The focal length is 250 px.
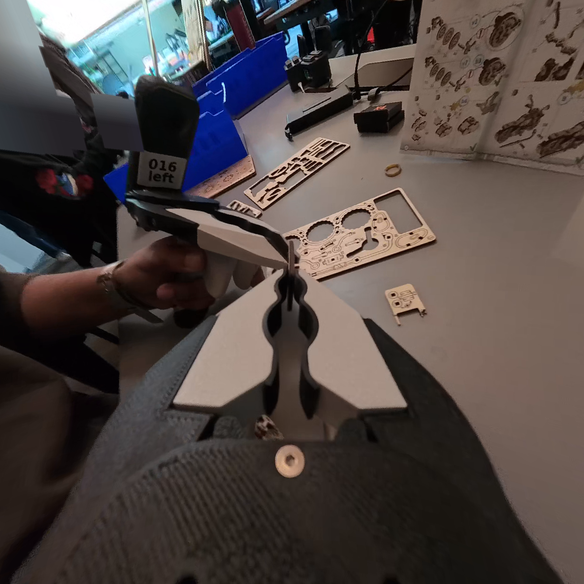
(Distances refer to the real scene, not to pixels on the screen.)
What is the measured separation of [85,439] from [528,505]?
13.37 inches

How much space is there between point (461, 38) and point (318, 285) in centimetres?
27.8

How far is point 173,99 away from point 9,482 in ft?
1.032

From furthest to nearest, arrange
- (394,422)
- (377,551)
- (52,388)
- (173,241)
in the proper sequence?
(52,388), (173,241), (394,422), (377,551)

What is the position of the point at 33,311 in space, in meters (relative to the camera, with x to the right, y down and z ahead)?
(-0.288, 0.022, 0.273)

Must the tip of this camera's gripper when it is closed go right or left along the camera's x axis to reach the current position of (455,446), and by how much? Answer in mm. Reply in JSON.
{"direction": "right", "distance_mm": 38}

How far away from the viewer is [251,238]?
0.160 m

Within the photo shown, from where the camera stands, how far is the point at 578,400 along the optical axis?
0.125 m

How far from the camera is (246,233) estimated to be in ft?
0.534

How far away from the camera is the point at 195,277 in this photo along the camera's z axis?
22.5 centimetres

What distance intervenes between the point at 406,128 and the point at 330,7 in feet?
8.174

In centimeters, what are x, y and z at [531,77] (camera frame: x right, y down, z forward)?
(19.3, -17.2, 19.7)

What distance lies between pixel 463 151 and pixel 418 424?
301mm

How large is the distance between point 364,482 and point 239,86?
957 millimetres

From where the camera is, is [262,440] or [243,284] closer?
[262,440]

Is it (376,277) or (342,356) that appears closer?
(342,356)

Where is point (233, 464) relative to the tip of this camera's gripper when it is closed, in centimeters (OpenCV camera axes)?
(-1.2, 4.9, -10.3)

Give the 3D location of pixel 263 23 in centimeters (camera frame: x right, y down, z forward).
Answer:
(-28.9, -270.0, 246.2)

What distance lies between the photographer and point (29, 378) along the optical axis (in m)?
0.242

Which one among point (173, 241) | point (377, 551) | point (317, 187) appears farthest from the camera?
point (317, 187)

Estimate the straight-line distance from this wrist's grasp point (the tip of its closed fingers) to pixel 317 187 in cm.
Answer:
23.6

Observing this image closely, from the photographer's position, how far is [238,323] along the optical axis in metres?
0.092

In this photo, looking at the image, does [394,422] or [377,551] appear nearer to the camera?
[377,551]

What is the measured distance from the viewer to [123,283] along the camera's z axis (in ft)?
0.786

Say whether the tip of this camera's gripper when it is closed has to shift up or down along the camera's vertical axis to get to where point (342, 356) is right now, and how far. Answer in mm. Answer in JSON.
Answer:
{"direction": "down", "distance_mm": 35}

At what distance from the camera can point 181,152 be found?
218 mm

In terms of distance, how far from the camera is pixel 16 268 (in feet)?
10.448
